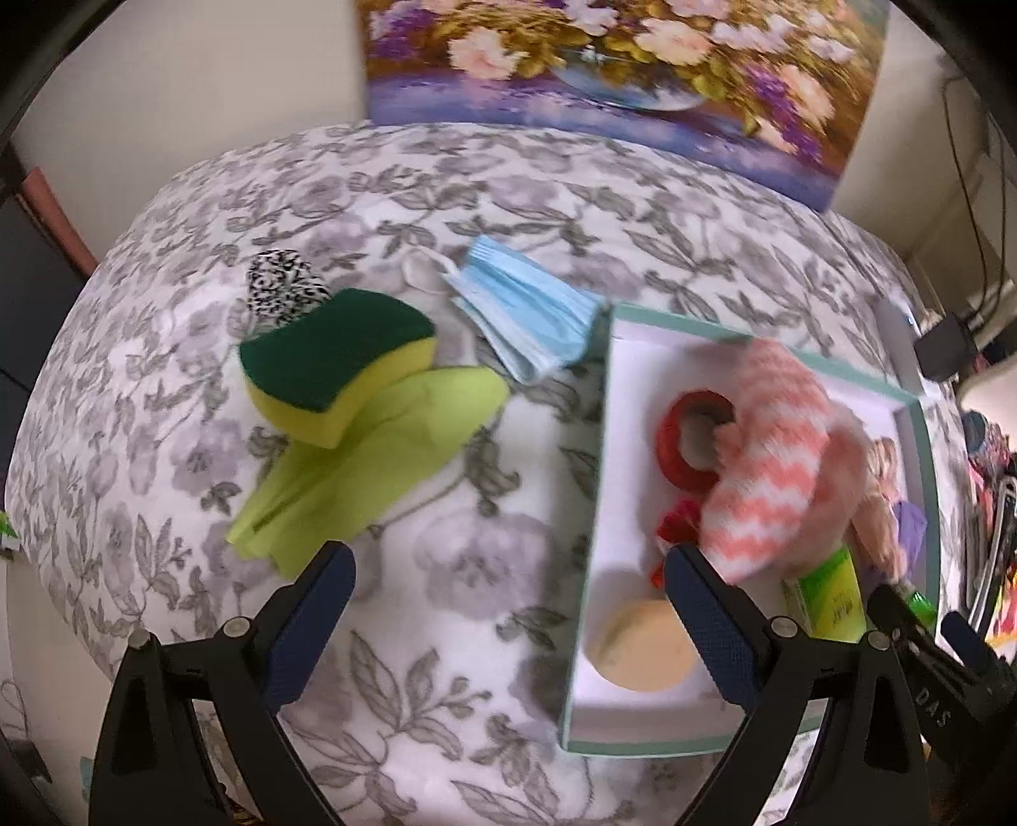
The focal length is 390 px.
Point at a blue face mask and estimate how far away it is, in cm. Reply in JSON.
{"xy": [534, 319], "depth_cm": 21.7}
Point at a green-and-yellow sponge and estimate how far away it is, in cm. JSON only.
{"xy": [312, 371], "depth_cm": 16.3}
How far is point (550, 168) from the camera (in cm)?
30.9
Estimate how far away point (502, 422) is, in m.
0.216
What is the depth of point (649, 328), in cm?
21.8
